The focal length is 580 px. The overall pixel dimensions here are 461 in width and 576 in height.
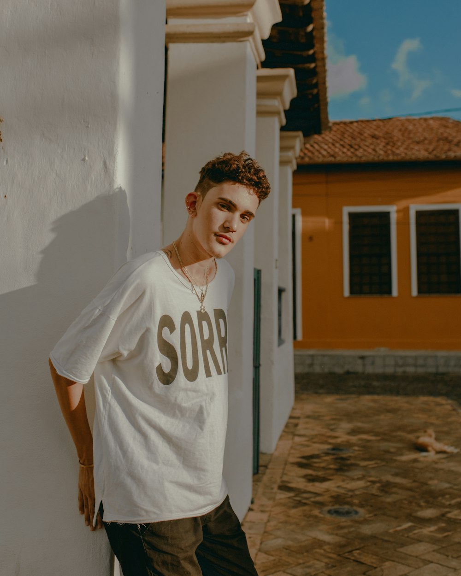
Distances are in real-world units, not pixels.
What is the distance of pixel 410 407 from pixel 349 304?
7.14 metres

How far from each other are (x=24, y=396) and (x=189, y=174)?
2471 millimetres

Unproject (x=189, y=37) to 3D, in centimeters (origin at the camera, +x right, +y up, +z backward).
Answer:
(-27, 169, -393)

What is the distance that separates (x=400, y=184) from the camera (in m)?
16.3

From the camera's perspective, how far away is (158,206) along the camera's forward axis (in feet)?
7.29

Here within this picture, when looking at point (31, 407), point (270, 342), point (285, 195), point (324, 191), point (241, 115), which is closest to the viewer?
point (31, 407)

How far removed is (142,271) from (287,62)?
503 cm

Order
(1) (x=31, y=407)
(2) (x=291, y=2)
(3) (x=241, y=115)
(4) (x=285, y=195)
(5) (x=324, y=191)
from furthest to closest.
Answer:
(5) (x=324, y=191), (4) (x=285, y=195), (2) (x=291, y=2), (3) (x=241, y=115), (1) (x=31, y=407)

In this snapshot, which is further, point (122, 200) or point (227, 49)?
point (227, 49)

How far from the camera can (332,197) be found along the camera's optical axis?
649 inches

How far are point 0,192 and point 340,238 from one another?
15.1m

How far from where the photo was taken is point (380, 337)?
16.0 m

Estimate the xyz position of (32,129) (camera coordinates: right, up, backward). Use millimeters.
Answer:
(-633, 507, -1871)

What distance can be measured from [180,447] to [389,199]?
1573cm

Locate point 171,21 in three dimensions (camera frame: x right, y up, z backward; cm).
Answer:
(-40, 180, -396)

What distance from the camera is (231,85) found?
12.9 feet

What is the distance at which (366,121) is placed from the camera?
18734 millimetres

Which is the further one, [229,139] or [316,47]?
[316,47]

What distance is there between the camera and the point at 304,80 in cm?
643

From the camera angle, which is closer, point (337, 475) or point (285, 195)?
point (337, 475)

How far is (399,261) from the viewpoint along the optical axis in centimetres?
1631

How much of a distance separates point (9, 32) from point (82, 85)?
0.99 feet

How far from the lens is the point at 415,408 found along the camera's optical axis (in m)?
9.15
